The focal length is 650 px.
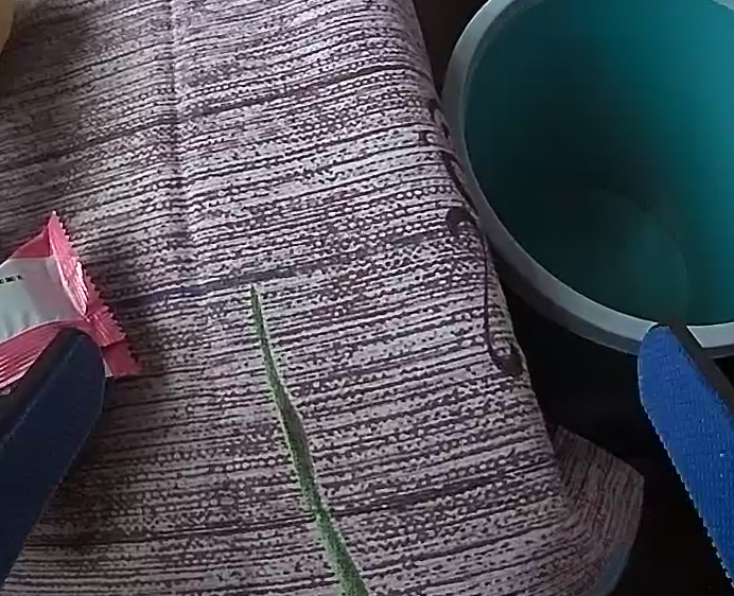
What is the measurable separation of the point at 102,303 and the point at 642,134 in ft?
1.27

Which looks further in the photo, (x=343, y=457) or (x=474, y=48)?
(x=474, y=48)

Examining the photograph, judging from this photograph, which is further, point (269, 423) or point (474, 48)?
point (474, 48)

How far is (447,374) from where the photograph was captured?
0.683 feet

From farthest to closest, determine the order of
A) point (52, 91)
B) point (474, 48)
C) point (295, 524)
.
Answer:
1. point (474, 48)
2. point (52, 91)
3. point (295, 524)

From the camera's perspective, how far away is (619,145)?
455mm

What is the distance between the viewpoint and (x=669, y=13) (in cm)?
34.1

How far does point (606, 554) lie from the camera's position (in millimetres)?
214

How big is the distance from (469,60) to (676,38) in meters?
0.16

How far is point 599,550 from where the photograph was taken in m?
0.21

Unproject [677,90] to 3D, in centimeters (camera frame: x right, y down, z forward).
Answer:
(21.2, -13.1, 38.9)

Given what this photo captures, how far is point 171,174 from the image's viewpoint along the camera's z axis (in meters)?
0.24

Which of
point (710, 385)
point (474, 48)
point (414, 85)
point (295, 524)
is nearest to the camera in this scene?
point (710, 385)

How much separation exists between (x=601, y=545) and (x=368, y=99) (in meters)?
0.19

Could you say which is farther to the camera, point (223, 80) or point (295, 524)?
point (223, 80)

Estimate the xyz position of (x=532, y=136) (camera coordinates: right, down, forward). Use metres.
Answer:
(0.113, -0.107, 0.422)

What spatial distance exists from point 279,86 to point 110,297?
0.357 ft

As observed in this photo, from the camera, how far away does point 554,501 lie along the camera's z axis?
193mm

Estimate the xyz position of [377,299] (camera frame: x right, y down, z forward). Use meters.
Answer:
(0.003, 0.001, 0.220)

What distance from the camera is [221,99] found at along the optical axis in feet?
0.84

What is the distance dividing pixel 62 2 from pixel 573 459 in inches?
13.09

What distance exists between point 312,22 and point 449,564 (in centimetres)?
22.1

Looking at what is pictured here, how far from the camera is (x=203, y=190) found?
0.790 feet
